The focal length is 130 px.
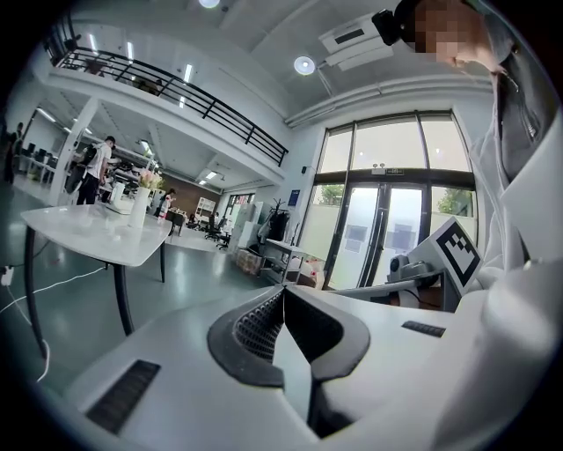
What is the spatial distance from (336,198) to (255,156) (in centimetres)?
244.0

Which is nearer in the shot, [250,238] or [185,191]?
[250,238]

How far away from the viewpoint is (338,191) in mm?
3126

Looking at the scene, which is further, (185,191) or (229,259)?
(185,191)

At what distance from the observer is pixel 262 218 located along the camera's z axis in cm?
407.8

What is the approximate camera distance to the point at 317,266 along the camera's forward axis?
2.638m

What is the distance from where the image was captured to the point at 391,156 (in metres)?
2.322

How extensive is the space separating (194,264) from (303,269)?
212.5cm

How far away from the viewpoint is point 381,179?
234.3 centimetres

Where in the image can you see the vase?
(138, 203)

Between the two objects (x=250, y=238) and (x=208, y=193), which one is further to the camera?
(x=208, y=193)

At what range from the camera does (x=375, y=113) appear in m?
2.569

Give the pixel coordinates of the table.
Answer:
(98, 232)

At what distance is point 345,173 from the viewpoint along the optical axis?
9.839 feet

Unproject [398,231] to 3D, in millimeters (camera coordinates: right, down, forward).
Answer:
(2136, 181, 1981)

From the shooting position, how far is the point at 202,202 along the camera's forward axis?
6.245 meters

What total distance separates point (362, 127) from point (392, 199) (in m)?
2.402

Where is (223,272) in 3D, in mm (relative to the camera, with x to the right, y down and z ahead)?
(-1162, 999, 2366)

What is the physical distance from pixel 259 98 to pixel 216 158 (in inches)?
99.68
